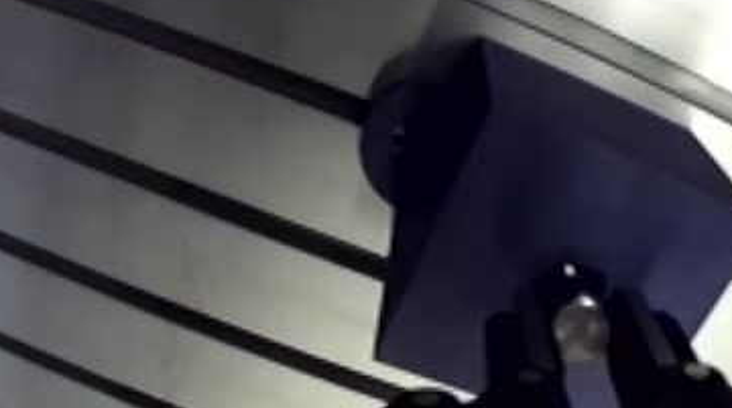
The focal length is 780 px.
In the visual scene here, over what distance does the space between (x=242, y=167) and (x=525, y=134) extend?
117 millimetres

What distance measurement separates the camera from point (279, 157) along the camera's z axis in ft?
0.84

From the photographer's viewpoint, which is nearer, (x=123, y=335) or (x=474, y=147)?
(x=474, y=147)

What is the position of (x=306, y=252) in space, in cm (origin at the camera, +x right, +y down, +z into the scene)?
(-2.1, 1.7, 27.0)

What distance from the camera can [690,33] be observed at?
22.1 cm

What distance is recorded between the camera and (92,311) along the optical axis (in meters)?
0.29

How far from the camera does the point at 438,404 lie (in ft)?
0.41

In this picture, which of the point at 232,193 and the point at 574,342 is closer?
the point at 574,342

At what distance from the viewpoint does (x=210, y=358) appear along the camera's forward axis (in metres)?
0.29

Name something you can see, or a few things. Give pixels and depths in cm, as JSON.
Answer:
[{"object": "blue block", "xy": [491, 191], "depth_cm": 17.3}]

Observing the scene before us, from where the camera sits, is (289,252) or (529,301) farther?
(289,252)

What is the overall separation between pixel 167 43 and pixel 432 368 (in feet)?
0.45

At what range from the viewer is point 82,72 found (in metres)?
0.25

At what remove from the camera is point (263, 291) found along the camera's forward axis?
27.8cm

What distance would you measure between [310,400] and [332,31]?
0.472 ft

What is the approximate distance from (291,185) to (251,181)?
0.01m

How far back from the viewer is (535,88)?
196 millimetres

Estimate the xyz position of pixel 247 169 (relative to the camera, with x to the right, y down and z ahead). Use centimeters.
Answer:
(-4.0, -1.2, 25.8)
